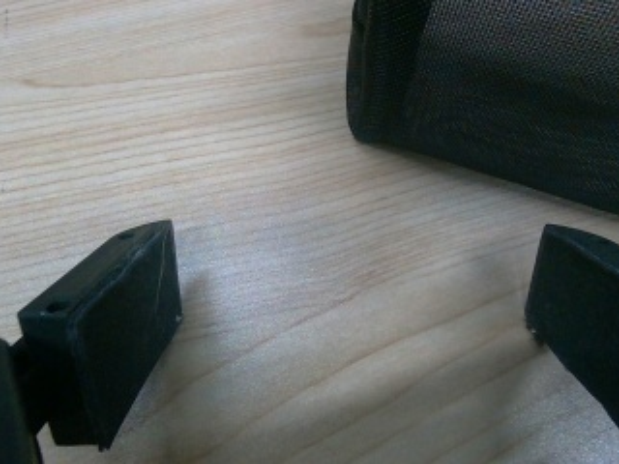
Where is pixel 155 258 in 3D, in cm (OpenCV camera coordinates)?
(-2.9, 0.5, 8.0)

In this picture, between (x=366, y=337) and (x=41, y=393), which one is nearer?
(x=41, y=393)

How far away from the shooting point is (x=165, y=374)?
98mm

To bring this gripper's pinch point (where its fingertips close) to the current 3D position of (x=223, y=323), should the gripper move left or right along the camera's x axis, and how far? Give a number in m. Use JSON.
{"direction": "left", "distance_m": 0.032}

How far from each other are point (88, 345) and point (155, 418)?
1.64 inches

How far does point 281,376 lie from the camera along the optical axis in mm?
98

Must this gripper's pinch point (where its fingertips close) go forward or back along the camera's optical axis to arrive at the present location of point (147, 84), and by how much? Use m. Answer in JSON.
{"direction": "forward", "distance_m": 0.022}

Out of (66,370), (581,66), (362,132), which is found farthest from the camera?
(362,132)

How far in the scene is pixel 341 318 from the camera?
103 millimetres

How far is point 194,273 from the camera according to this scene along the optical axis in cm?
10.8

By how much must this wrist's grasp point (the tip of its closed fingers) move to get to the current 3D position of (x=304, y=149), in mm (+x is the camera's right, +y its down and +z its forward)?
(-13, -32, 10)

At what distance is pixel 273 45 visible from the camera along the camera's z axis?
14.2 cm

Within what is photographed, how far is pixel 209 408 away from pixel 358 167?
74 mm

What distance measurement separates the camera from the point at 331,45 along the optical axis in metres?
0.14

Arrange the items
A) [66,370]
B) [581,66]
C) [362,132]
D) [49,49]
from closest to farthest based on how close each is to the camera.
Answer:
[66,370], [581,66], [362,132], [49,49]

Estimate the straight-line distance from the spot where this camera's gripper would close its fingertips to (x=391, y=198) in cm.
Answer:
2.1

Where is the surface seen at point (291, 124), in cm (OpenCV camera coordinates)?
(-0.6, -3.3, 12.7)

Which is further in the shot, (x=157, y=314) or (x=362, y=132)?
(x=362, y=132)

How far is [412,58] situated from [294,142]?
0.139ft

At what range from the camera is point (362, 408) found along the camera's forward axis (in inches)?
3.70

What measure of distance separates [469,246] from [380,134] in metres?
0.04

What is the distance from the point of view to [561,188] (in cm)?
11.0

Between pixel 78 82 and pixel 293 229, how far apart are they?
0.288 feet

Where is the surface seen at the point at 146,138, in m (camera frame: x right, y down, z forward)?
(-0.049, -0.028, 0.126)

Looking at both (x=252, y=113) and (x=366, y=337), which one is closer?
(x=366, y=337)

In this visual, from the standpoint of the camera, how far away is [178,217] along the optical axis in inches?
4.52
